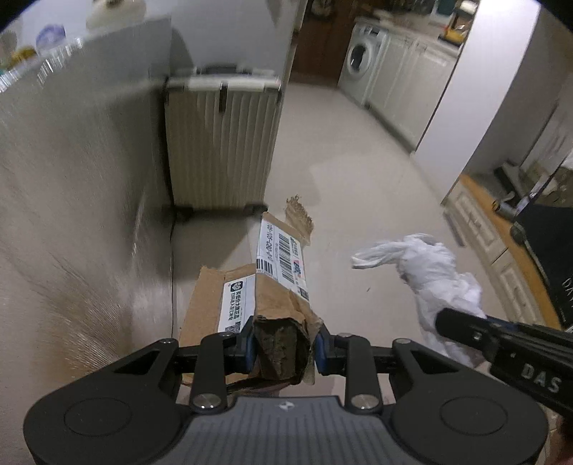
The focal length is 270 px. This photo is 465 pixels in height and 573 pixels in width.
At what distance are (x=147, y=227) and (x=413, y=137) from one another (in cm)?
179.8

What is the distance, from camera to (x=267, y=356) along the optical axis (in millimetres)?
129

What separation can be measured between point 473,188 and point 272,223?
1471 millimetres

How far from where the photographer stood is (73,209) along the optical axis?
216 millimetres

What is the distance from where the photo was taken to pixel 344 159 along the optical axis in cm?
147.9

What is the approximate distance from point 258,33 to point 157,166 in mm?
557

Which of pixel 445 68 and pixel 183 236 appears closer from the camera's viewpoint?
pixel 183 236

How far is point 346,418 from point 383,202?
1377 mm

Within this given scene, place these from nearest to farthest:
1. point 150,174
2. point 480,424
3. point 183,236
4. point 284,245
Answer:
point 480,424, point 284,245, point 150,174, point 183,236

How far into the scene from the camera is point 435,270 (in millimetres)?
177

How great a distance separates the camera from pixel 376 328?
0.867m

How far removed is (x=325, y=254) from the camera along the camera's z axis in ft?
3.341

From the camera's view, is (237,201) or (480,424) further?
(237,201)

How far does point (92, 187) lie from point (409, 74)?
2101 mm

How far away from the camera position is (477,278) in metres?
1.111

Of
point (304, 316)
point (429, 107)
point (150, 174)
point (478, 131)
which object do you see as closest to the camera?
point (304, 316)

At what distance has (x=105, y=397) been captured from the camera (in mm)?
54

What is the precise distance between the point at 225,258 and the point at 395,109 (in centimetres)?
178.8

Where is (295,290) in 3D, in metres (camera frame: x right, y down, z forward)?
(0.005, 0.017, 0.155)

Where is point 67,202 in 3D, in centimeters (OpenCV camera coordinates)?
(-22.4, -6.0, 20.1)

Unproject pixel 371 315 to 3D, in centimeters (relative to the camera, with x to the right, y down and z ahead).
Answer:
(30.1, 19.1, 89.3)

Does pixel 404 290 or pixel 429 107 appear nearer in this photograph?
pixel 404 290

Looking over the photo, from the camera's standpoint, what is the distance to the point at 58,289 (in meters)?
0.182
